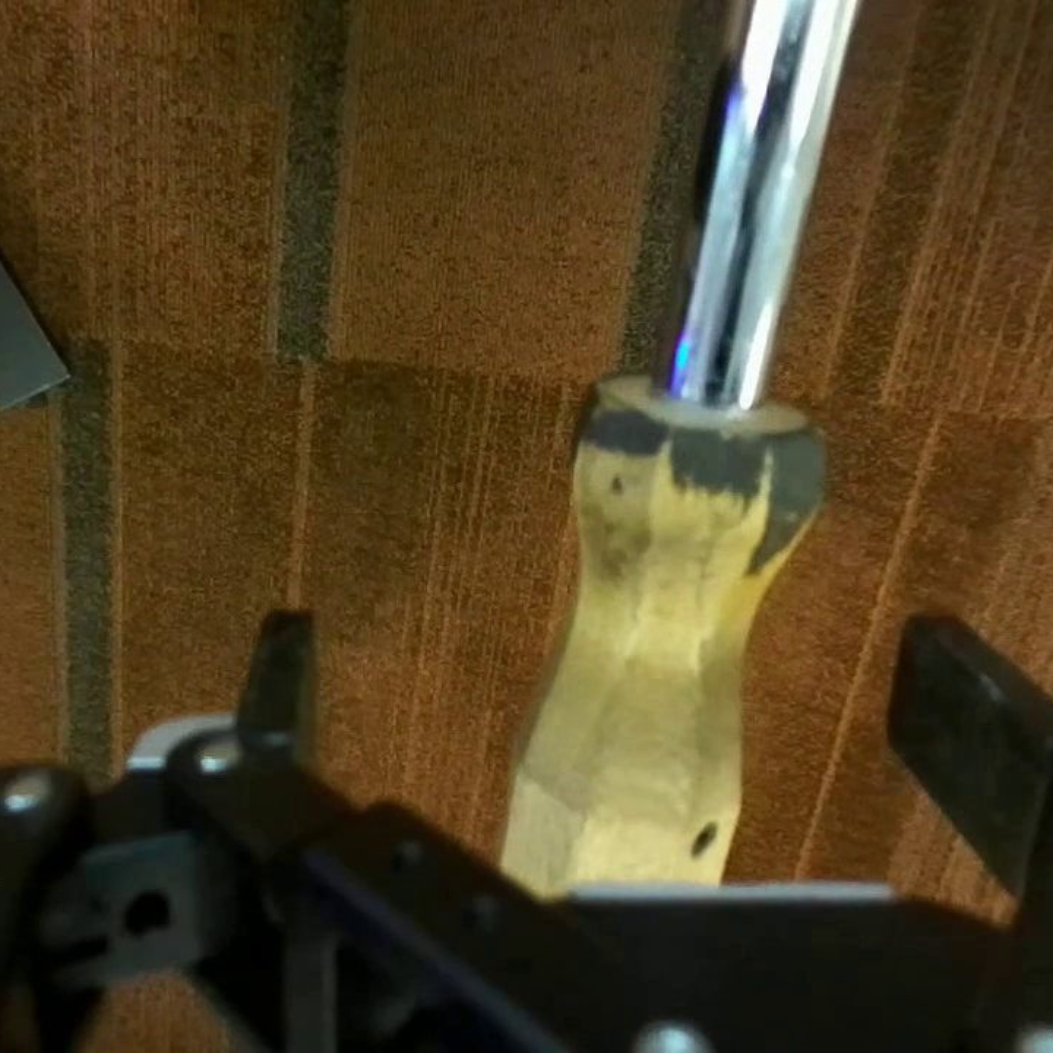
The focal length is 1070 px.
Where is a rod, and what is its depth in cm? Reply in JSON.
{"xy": [745, 297], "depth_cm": 13.1}
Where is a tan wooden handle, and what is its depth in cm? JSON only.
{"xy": [699, 480], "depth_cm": 12.9}
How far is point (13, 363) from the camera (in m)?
0.881
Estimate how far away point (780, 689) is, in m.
1.027
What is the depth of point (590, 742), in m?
0.149
